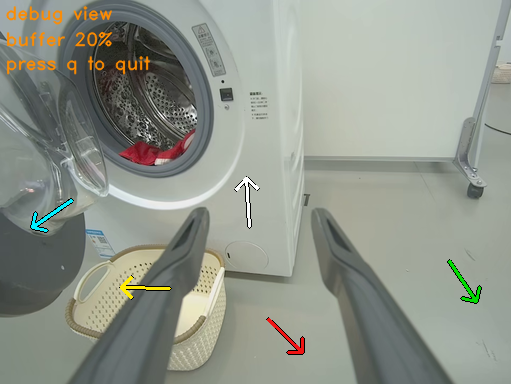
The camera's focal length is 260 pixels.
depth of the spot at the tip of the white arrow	19 in.
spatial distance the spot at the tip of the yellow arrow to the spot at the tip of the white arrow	15 in.
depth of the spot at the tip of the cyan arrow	12 in.
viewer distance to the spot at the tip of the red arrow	20 in.
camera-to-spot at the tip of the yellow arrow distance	23 in.
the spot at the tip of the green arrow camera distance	22 in.
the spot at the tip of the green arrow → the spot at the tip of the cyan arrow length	31 in.
